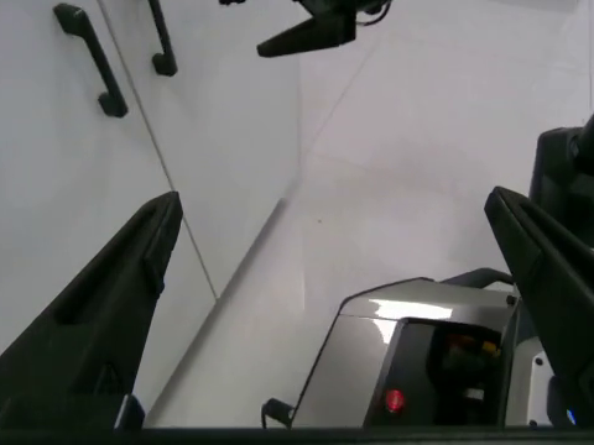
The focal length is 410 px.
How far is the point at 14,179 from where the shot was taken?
341mm

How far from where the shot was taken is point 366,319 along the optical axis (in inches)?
24.52

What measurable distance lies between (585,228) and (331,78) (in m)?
1.116

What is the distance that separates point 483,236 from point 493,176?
216 mm

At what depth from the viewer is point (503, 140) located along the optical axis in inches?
47.22

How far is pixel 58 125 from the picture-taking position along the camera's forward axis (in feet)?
1.199

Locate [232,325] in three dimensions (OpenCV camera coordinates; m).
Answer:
(-0.141, 0.224, 0.881)

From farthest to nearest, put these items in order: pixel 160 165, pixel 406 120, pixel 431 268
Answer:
1. pixel 406 120
2. pixel 431 268
3. pixel 160 165

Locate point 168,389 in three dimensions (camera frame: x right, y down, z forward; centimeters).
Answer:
(-25.2, 33.0, 79.8)

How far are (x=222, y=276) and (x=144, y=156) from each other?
34.5 centimetres

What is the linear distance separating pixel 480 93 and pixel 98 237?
131.0cm

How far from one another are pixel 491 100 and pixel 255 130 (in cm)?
96.3

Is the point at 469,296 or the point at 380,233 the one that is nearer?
the point at 469,296

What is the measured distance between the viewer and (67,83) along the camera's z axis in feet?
1.190

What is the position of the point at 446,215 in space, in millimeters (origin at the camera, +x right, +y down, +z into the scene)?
(389, -18, 1044)

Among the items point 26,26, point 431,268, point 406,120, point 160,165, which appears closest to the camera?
point 26,26

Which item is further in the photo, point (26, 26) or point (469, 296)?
point (469, 296)

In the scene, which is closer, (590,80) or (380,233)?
(380,233)

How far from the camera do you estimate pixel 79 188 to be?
0.405 m

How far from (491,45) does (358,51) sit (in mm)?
530

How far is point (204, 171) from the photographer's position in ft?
1.994

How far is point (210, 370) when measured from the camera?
0.823 metres

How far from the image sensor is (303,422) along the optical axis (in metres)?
0.563
